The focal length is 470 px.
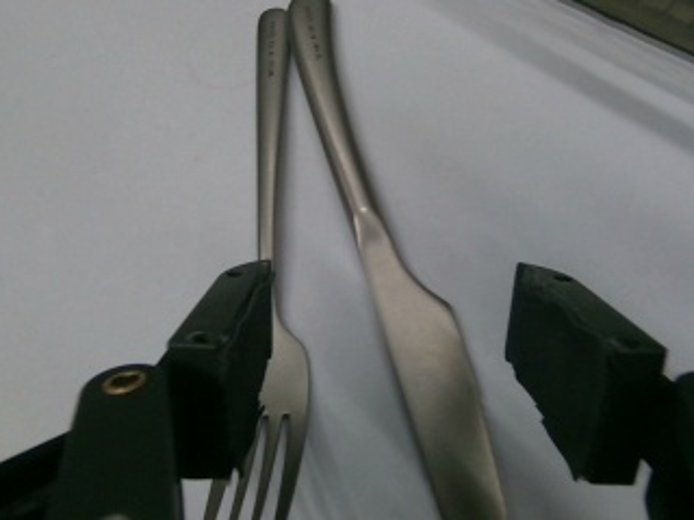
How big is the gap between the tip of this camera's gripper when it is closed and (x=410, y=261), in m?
0.033

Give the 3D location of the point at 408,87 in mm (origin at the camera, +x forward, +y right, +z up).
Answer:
(168, 22, 62)

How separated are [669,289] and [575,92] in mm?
71

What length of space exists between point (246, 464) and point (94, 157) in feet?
0.418

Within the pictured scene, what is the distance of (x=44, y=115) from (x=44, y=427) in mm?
125

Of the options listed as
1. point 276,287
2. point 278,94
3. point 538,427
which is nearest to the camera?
point 538,427

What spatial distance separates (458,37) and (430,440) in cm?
14.0

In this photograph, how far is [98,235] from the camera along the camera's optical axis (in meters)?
0.164

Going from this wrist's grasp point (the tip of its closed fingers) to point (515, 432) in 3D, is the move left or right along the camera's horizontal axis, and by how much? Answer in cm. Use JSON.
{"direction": "right", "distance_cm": 3.5}

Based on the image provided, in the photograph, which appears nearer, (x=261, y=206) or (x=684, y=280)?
(x=684, y=280)

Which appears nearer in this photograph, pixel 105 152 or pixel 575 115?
pixel 575 115

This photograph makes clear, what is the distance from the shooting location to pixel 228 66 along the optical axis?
0.608 feet

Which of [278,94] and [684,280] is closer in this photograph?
[684,280]

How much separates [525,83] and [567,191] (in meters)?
0.044

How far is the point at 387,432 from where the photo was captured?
12.6cm

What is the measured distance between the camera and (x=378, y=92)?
17.0 centimetres

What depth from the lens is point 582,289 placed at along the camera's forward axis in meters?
0.087

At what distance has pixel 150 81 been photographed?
0.189m

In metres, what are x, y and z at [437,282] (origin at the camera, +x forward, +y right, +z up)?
(0.139, 0.027, -0.007)

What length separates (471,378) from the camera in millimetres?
127

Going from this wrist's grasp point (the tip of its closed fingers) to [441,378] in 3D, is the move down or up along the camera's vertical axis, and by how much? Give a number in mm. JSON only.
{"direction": "down", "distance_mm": 26}

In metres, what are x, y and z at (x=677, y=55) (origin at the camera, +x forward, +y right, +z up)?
(0.157, 0.111, 0.069)

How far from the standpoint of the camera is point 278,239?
153mm

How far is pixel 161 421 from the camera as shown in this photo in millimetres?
57

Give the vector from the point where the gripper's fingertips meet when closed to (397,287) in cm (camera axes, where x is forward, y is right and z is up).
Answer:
(2.8, 0.7, -0.1)

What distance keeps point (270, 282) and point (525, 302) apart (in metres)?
0.051

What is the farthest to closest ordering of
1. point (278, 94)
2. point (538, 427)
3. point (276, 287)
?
1. point (278, 94)
2. point (276, 287)
3. point (538, 427)
